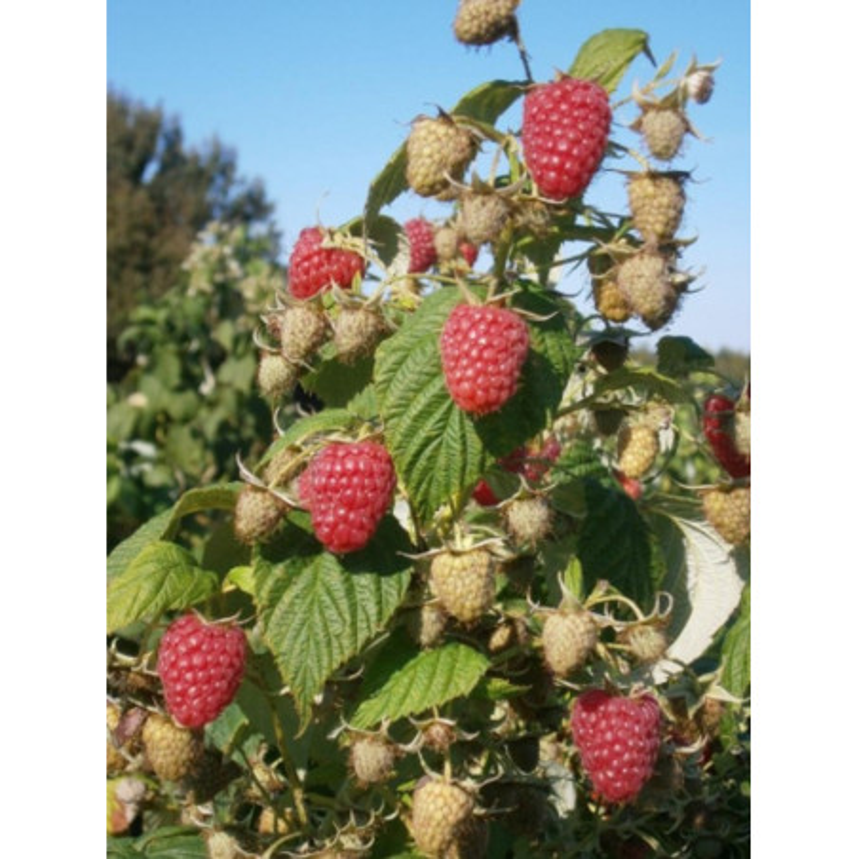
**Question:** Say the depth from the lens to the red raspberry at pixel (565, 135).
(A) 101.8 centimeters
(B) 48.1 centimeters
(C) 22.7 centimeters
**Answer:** (B)

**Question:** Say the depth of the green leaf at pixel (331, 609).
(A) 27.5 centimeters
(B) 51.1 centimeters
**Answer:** (B)

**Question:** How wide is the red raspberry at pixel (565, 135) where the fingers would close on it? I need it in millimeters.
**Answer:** 19 millimeters.

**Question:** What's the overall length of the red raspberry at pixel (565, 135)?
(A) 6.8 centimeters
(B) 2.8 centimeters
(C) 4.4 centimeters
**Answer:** (B)

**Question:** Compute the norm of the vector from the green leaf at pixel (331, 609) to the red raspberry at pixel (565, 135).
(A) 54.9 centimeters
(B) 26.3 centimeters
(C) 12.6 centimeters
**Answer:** (C)

